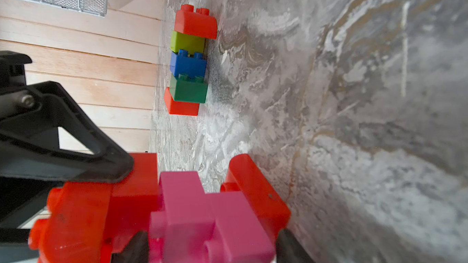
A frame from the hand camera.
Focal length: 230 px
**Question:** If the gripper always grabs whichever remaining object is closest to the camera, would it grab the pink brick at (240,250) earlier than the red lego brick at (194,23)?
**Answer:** yes

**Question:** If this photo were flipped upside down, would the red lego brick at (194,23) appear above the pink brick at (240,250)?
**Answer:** no

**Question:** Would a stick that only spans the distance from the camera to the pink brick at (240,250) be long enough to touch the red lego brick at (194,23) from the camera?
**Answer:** no

